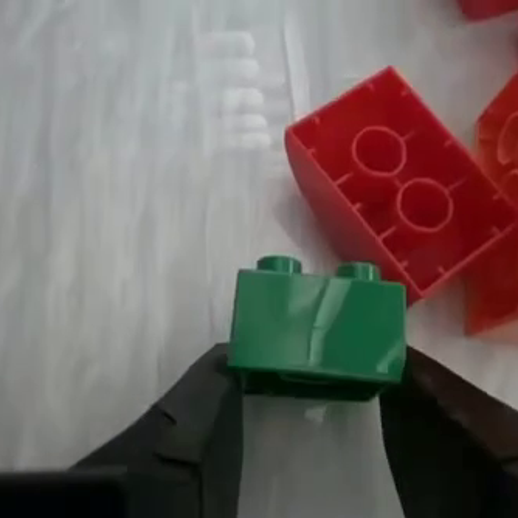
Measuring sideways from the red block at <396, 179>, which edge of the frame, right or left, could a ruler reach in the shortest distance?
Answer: Right
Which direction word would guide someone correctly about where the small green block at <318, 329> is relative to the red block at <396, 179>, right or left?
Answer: Left
